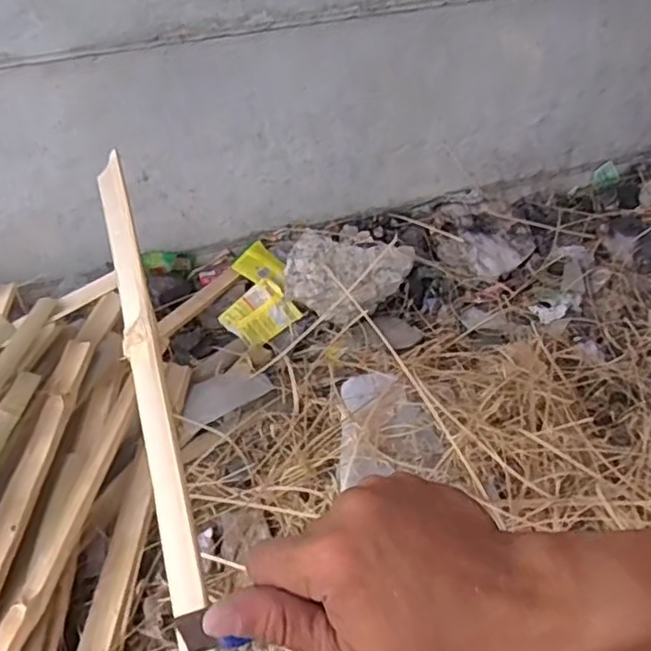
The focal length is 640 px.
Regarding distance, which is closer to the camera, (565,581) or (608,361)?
(565,581)

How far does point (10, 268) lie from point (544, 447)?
927 mm

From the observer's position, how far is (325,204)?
1.247m

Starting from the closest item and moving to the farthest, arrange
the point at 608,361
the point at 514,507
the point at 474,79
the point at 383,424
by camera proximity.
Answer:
the point at 514,507
the point at 383,424
the point at 608,361
the point at 474,79

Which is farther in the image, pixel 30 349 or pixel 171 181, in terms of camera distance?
pixel 171 181

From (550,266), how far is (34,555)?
39.07 inches

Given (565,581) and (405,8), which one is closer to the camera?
(565,581)

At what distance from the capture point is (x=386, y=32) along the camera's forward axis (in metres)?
1.067

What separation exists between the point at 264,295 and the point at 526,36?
66.8 centimetres

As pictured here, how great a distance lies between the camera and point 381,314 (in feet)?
3.803

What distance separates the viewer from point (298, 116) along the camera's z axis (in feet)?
3.669

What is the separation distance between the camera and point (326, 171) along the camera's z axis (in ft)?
3.963

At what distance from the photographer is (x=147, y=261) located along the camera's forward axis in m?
1.210

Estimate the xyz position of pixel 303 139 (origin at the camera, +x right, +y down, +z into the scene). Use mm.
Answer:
(-39, -335, 1152)

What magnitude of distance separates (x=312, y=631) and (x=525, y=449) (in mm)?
592

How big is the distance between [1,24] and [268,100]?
403 millimetres

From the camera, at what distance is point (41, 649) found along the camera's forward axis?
698mm

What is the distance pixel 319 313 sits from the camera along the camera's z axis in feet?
3.687

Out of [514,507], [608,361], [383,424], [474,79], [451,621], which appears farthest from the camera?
[474,79]

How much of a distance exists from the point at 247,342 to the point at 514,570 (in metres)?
0.876

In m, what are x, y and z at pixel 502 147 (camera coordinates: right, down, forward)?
(0.359, -0.363, 1.299)

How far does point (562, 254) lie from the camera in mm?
1262

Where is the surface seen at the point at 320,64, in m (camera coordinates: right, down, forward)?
(-0.008, -0.437, 1.067)
